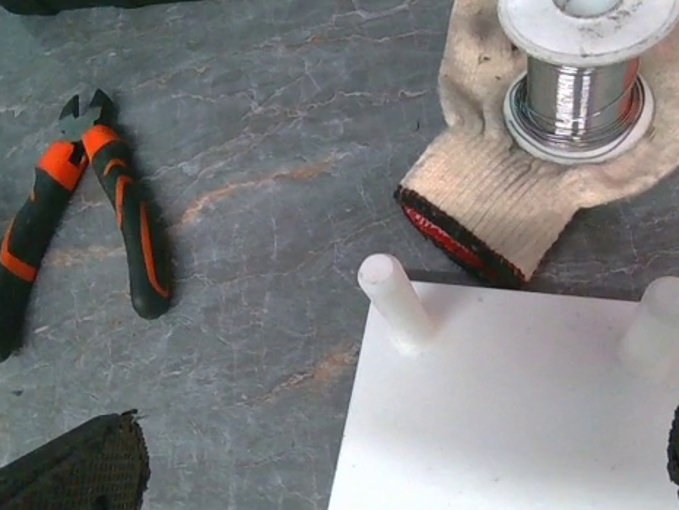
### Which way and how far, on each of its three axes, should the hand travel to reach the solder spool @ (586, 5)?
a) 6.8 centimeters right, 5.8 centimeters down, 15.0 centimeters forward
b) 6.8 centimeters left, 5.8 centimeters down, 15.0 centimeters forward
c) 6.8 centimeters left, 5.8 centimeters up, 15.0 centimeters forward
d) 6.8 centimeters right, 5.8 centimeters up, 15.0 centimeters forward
d

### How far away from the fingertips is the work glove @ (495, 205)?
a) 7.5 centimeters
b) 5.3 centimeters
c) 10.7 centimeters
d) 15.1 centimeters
d

